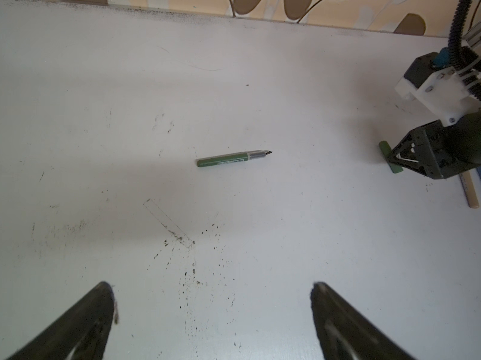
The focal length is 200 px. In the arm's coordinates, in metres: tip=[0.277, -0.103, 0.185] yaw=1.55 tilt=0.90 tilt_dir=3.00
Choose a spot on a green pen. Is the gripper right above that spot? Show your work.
Green pen: at (240, 156)
Spot straight below the gripper: (189, 283)
Error right in the image: about 0.073 m
Error up in the image: about 0.168 m
Image right, in the arm's axes = (cos(yaw), sin(yaw)) = (cos(1.55), sin(1.55)) = (0.021, 1.000)
Image up, in the arm's axes = (-sin(yaw), cos(yaw)) = (-1.000, 0.021)
Move = error right * image right + error up * image up = 0.073 * (0.021, 1.000) + 0.168 * (-1.000, 0.021) = (-0.166, 0.077) m
Goal = tip + move = (0.277, -0.103) + (-0.166, 0.077) = (0.111, -0.026) m
Distance to move = sqrt((-0.166)^2 + 0.077^2) = 0.183 m
Lined up (within 0.02 m)? 0.183 >= 0.02, so no
